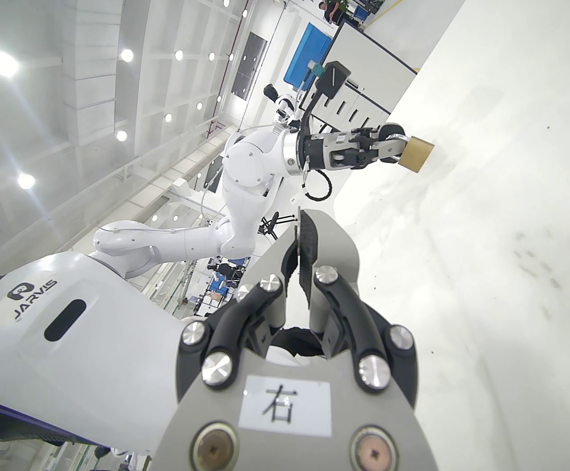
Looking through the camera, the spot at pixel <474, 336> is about 18.1cm away.
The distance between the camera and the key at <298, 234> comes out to 11.5cm.
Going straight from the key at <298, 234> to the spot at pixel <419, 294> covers 22.5cm.
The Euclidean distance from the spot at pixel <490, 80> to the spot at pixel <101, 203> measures 514.8cm.
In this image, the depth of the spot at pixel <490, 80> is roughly 27.0cm.
